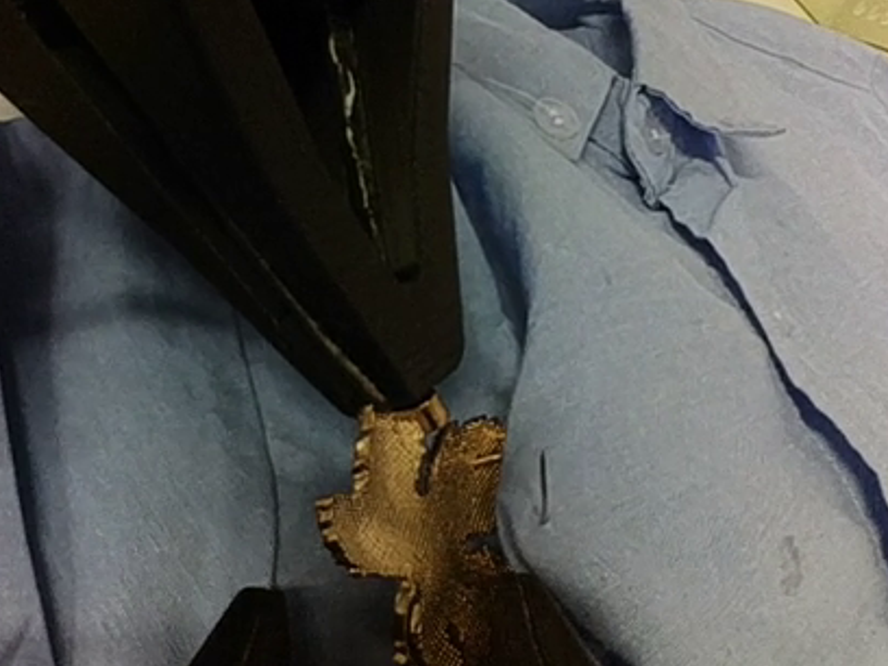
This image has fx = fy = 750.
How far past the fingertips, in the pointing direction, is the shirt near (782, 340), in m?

0.072

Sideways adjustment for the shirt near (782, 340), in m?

right 0.096

